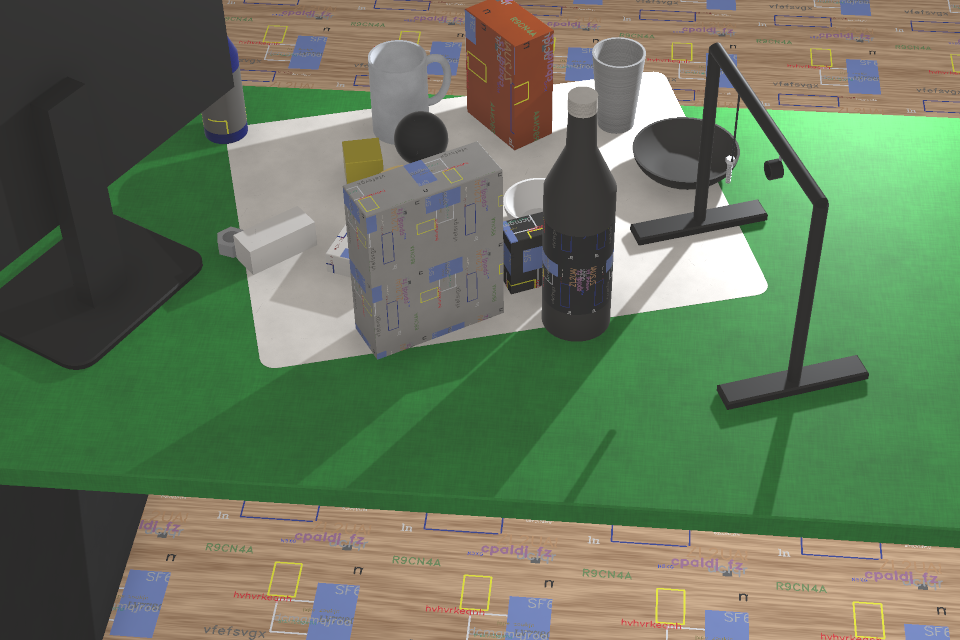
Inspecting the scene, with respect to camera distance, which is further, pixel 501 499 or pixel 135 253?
pixel 135 253

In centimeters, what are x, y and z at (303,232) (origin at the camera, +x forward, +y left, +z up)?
(193.6, 20.3, 10.1)

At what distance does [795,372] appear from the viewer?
1758 mm

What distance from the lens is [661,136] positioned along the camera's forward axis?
207.5 cm

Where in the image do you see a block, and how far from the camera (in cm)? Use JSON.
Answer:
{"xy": [362, 159], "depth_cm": 200.6}

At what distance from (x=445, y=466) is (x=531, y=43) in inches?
22.23

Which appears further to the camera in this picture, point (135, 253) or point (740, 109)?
point (740, 109)

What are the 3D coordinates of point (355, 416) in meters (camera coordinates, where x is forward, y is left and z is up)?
(1.761, 0.130, -0.101)

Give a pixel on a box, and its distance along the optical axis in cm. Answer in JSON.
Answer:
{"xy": [509, 71], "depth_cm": 201.5}

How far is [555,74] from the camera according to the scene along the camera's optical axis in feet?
11.526

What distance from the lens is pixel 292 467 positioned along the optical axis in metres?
1.710

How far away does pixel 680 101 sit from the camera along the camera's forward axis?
3.437m

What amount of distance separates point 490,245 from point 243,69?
6.157ft

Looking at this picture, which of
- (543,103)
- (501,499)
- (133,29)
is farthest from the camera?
(543,103)

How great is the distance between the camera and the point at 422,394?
5.848ft

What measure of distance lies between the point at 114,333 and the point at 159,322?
0.053m

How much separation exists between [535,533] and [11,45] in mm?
1263

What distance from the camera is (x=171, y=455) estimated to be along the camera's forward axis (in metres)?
1.725

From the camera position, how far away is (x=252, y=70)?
11.617ft
